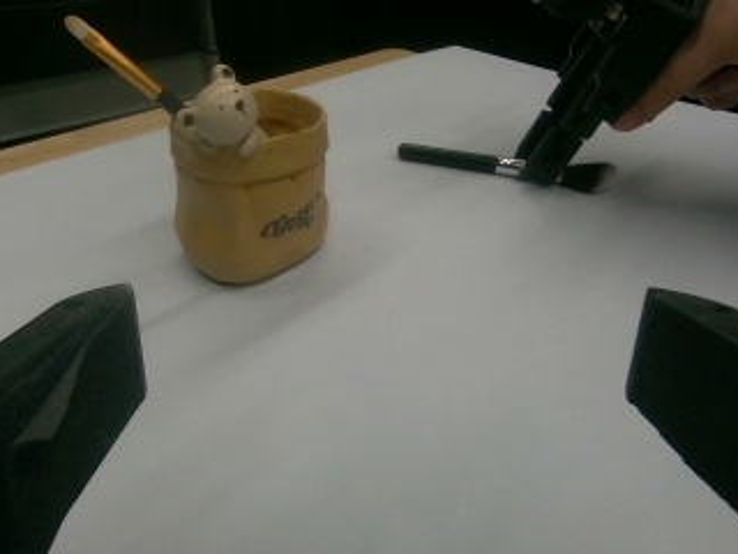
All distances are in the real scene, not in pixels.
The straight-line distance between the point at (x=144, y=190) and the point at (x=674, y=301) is 32.8cm.
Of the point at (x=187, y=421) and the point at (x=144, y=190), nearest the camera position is the point at (x=187, y=421).
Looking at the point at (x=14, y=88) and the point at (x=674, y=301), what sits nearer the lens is the point at (x=674, y=301).
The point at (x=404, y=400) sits 20.9cm from the camera.
